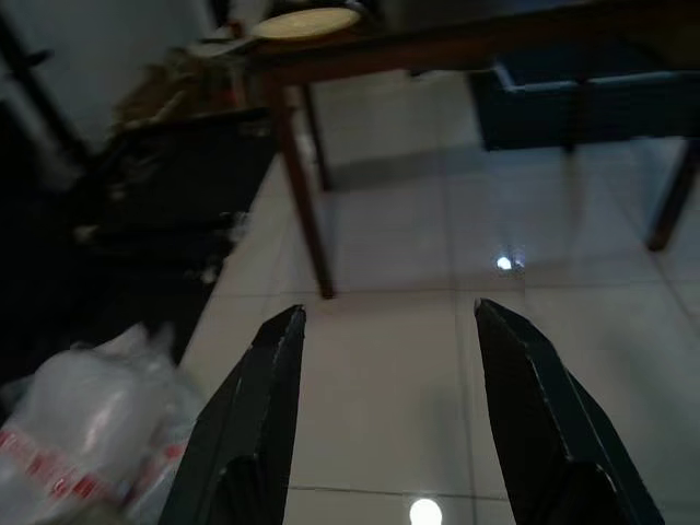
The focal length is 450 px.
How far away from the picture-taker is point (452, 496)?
86.3cm

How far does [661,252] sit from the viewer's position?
1.22 meters

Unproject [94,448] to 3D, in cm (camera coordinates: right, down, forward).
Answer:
(-45.8, 32.5, 78.7)

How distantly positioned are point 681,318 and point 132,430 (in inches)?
48.36

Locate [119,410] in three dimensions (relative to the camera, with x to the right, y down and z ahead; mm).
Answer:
(-435, 271, 828)

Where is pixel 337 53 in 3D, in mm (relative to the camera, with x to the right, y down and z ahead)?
(-31, -401, 843)

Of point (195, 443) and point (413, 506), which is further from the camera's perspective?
point (413, 506)

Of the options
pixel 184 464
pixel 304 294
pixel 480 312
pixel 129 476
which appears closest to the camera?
pixel 184 464

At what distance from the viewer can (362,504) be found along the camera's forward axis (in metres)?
0.88

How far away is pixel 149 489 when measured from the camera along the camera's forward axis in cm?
87.2

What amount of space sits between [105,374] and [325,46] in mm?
756

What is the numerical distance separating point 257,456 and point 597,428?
0.175ft

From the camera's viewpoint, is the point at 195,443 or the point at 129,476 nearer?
the point at 195,443

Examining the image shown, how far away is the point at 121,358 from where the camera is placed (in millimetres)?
1136

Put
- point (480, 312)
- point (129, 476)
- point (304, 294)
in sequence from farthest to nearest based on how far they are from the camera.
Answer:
point (304, 294)
point (129, 476)
point (480, 312)

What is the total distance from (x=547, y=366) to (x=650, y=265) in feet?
4.42

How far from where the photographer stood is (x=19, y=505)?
0.76 m

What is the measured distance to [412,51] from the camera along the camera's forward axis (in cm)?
84.7

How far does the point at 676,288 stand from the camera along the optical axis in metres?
1.12

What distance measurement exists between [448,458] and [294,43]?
34.92 inches

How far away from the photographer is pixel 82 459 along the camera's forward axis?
30.60 inches

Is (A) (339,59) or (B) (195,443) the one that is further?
(A) (339,59)

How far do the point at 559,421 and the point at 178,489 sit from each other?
0.193 ft
